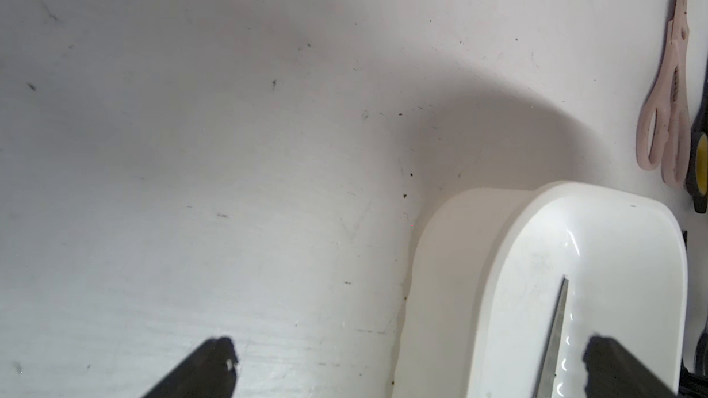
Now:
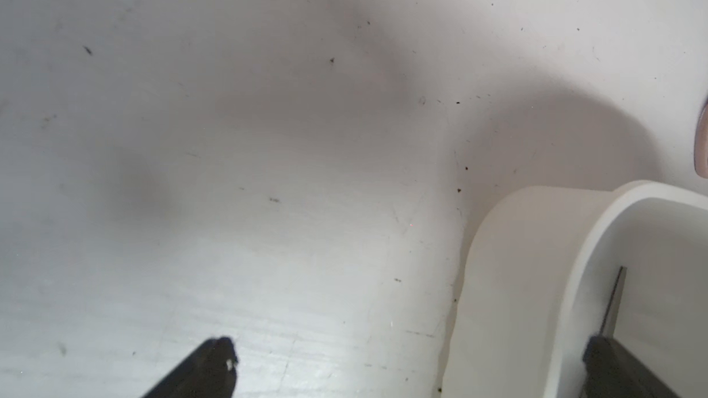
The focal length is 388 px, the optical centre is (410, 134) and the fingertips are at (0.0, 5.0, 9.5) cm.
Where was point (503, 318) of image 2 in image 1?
[439, 313]
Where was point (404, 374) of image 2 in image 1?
[357, 370]
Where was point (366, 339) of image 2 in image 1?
[319, 340]
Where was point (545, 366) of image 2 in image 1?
[469, 357]
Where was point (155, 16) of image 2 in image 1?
[97, 52]
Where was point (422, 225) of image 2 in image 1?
[369, 231]
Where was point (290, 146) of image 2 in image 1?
[236, 166]
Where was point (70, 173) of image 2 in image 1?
[21, 203]
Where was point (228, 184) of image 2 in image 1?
[176, 205]
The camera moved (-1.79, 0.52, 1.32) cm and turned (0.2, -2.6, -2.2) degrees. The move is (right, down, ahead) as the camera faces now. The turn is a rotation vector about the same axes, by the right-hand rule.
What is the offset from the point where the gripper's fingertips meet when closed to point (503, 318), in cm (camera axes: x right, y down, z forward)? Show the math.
Match in image 1: (439, 313)
Lens distortion: small
With the camera's turn undone = (439, 313) rotated by (-0.2, 2.6, 2.2) degrees = (450, 317)
Parallax in x = 450 − 503 = -53 px
Pixels from centre = 450 − 410 = 40 px
Depth = (focal length × move right − pixels from centre × move ahead) / parallax = (388 × (-1.79) − 40 × 1.32) / (-53) = (-694.52 − 52.8) / (-53) = -747.32 / (-53) = 14.1 cm
Right of the camera ≈ 3.4 cm
Down from the camera ≈ 6.3 cm
Offset = (right, down, depth) − fingertips = (3.4, 6.3, 14.1) − (0.0, 5.0, 9.5) = (3.4, 1.3, 4.6) cm
If I closed now, would that point be between the fingertips? no
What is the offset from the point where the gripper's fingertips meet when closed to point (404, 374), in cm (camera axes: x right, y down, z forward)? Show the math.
Match in image 1: (357, 370)
Lens distortion: small
With the camera's turn undone = (357, 370) rotated by (-0.2, 2.6, 2.2) degrees = (366, 369)
Parallax in x = 366 − 404 = -38 px
Pixels from centre = 366 − 410 = -44 px
Depth = (focal length × move right − pixels from centre × move ahead) / parallax = (388 × (-1.79) − (-44) × 1.32) / (-38) = (-694.52 − (-58.08)) / (-38) = -636.44 / (-38) = 16.7 cm
Right of the camera ≈ -0.3 cm
Down from the camera ≈ 9.7 cm
Offset = (right, down, depth) − fingertips = (-0.3, 9.7, 16.7) − (0.0, 5.0, 9.5) = (-0.3, 4.7, 7.2) cm
If I closed now, would that point be between the fingertips? no
